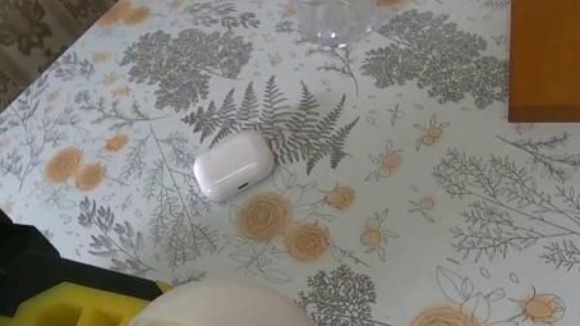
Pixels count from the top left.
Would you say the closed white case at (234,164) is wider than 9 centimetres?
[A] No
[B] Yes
A
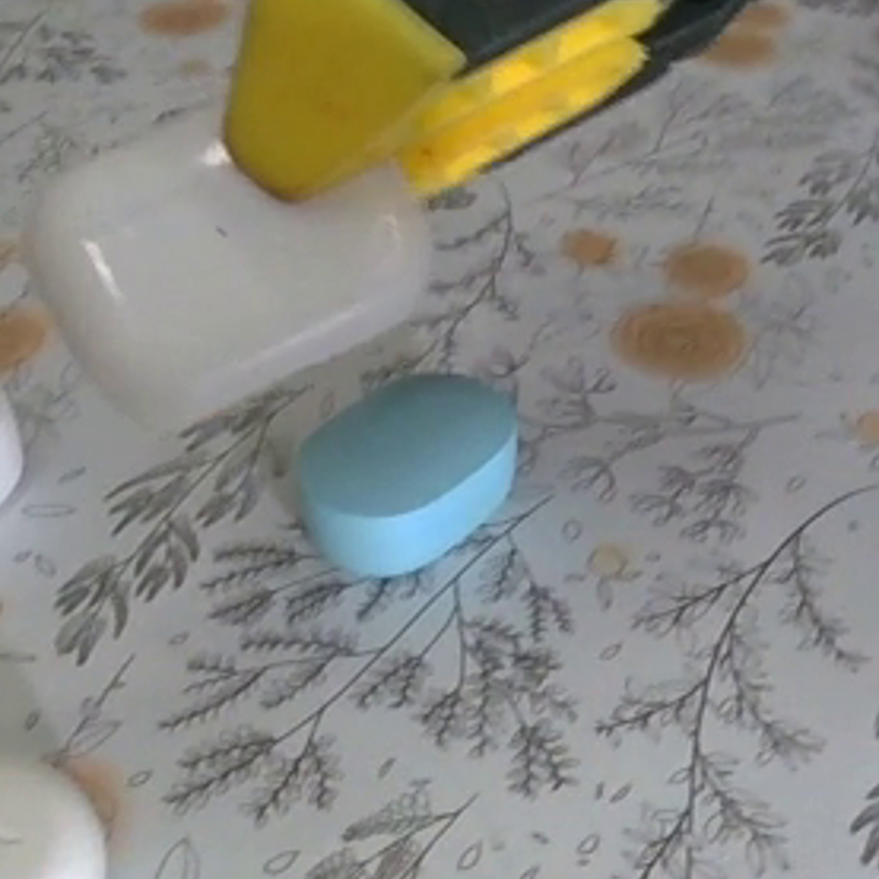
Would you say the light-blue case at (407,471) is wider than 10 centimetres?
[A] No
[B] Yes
A
